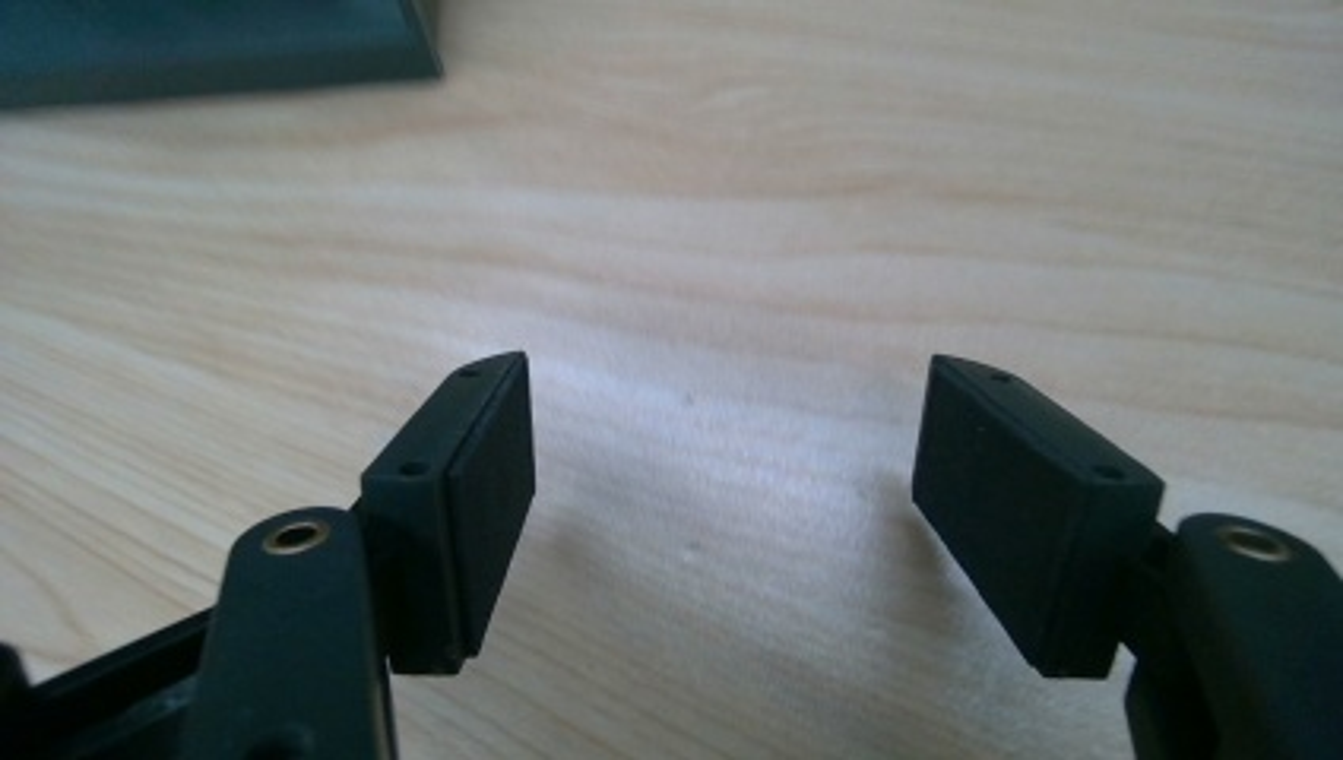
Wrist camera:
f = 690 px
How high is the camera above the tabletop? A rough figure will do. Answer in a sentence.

The camera is 11 centimeters above the tabletop.

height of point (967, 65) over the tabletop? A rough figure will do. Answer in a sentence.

Relative to the tabletop, the height of point (967, 65) is 0 centimeters.

